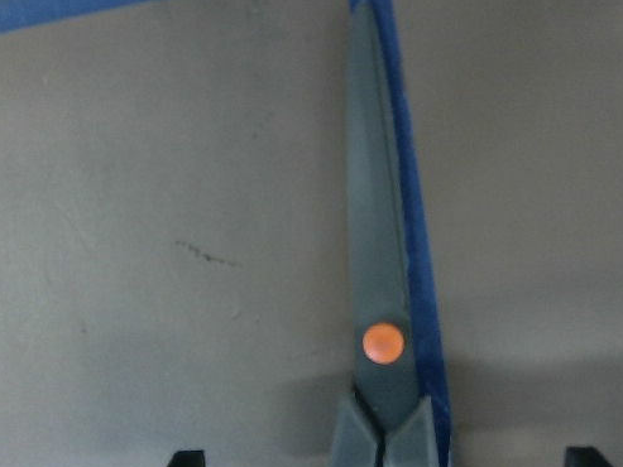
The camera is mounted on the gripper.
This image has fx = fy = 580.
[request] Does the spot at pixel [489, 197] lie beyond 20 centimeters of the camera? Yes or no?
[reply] no
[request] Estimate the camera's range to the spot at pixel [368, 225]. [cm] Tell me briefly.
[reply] 15 centimeters.
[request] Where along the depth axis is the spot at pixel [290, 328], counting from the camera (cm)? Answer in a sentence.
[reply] It's roughly 16 centimeters from the lens.
